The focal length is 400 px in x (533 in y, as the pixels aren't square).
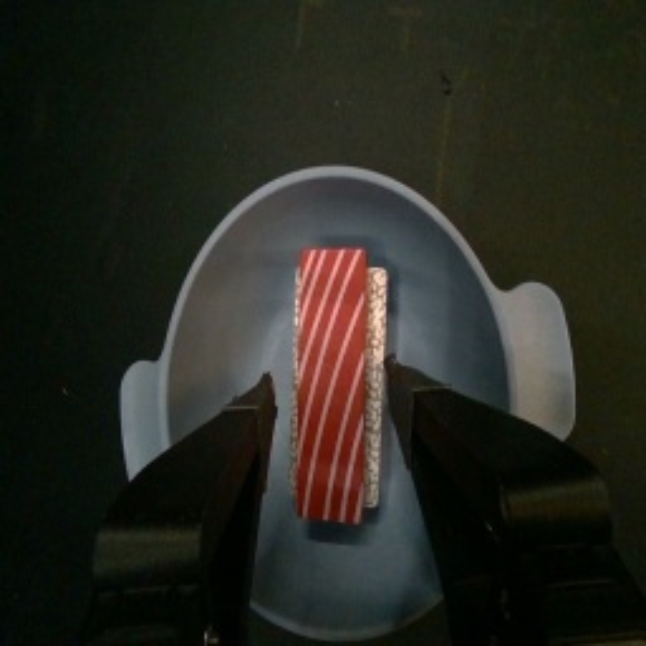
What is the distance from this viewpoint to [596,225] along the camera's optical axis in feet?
0.565

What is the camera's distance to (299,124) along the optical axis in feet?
0.638

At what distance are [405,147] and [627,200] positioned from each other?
3.83 inches

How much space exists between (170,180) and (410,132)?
0.407ft

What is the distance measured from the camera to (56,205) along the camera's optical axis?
0.221 meters

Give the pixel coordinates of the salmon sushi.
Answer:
[336, 382]

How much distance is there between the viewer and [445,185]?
0.183m

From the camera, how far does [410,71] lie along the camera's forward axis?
185mm

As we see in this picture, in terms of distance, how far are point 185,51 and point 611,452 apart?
0.251 m

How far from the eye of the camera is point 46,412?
0.745ft

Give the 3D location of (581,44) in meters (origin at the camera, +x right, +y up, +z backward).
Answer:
(0.113, 0.093, -0.172)

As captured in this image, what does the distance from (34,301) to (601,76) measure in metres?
0.302

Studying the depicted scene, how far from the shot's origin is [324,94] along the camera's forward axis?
0.630ft

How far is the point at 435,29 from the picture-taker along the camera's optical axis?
0.598ft

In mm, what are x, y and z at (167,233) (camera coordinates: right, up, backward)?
(-83, 37, -209)
